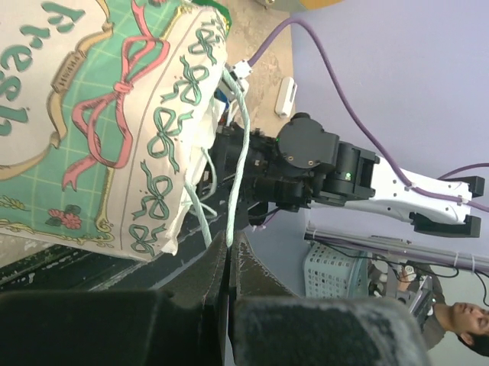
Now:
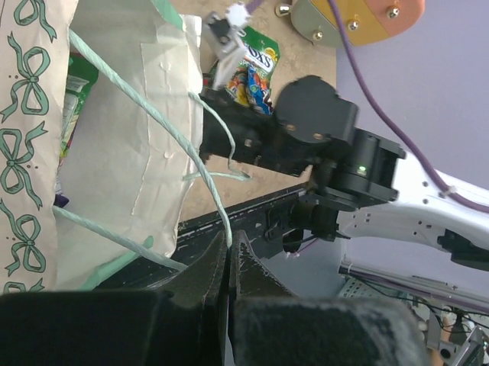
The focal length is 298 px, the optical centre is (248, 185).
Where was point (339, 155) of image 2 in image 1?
moved
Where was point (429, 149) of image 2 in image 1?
[384, 114]
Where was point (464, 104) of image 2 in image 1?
[414, 68]
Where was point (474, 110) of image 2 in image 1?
[423, 74]
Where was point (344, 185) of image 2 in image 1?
moved
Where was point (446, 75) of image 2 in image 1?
[398, 39]
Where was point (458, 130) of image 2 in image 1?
[409, 94]
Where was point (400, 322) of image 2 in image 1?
on the gripper
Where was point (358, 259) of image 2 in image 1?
[322, 225]
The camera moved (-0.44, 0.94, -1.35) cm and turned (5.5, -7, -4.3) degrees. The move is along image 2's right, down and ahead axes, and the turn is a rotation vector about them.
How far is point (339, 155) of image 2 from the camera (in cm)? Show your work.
In image 1: it moved, so can't triangulate
Depth ≈ 26.3 cm
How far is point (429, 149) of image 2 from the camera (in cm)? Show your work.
In image 1: (384, 114)
Lens distortion: small
With the camera's turn undone = (384, 114) rotated by (-5.5, 7, 4.3) degrees = (432, 152)
Shift in x = 432 - 429 = 3 px, too small to triangulate
Depth ≈ 75.1 cm
